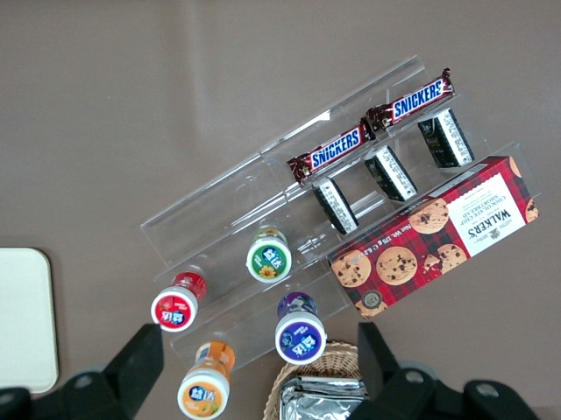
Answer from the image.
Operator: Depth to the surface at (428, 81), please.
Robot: Along the camera's viewing axis, the surface at (428, 81) is 0.549 meters out.
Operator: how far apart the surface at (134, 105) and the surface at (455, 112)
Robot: A straight line from the surface at (134, 105) to the surface at (455, 112) would be 0.479 meters long.
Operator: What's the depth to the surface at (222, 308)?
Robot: Seen from the camera, the surface at (222, 308) lies at a depth of 0.581 meters.
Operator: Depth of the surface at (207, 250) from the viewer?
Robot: The surface at (207, 250) lies at roughly 0.574 meters from the camera.
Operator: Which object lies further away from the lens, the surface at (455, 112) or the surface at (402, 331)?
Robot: Of the surface at (455, 112) and the surface at (402, 331), the more distant from the viewpoint is the surface at (402, 331).
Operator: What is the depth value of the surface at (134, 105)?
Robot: The camera is separated from the surface at (134, 105) by 0.555 meters.
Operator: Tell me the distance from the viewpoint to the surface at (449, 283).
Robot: The surface at (449, 283) appears at a camera distance of 0.594 meters.
